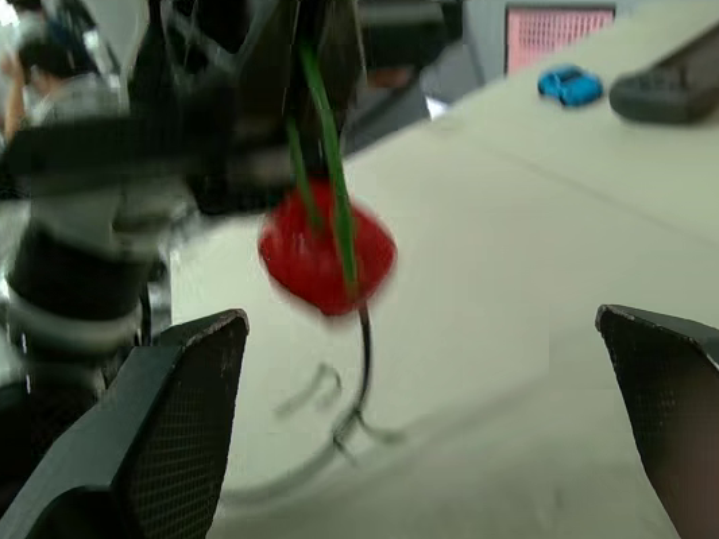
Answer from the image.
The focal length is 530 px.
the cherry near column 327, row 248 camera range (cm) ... 10.9
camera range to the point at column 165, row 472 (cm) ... 6.4
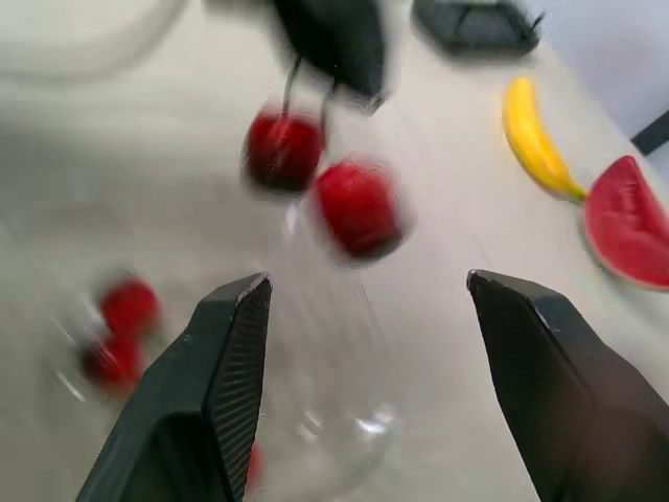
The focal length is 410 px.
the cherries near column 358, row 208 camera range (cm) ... 11.8
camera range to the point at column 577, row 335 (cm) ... 6.5
